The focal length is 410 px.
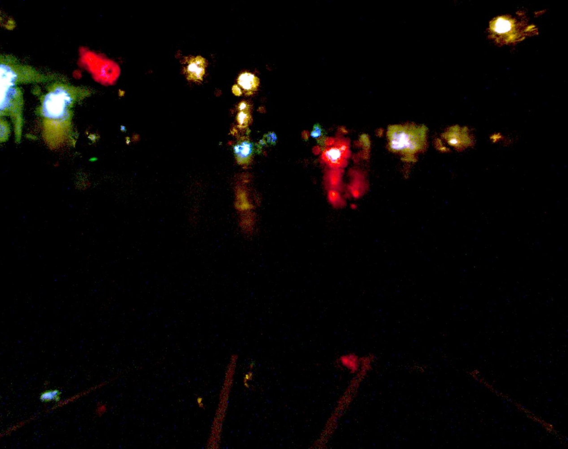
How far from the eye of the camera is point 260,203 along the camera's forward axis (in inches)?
441

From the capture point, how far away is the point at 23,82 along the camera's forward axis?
11.2 m

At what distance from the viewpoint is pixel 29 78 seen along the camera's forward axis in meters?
10.6

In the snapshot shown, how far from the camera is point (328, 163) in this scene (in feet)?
85.5

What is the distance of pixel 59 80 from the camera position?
11245mm

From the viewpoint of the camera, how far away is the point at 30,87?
12.0m

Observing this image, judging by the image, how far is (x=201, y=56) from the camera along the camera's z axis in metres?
42.7

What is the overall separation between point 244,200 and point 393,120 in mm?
23899

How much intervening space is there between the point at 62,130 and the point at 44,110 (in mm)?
1625

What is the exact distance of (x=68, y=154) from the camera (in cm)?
1603

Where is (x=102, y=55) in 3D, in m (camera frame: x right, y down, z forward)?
(-16.60, -15.13, 33.95)

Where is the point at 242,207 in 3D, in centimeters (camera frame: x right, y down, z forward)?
(-108, -43, 1062)

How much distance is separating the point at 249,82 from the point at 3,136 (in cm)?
3865

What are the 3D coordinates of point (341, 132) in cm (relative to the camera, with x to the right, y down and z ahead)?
(532, -839, 3770)

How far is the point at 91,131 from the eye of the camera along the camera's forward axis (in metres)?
49.5
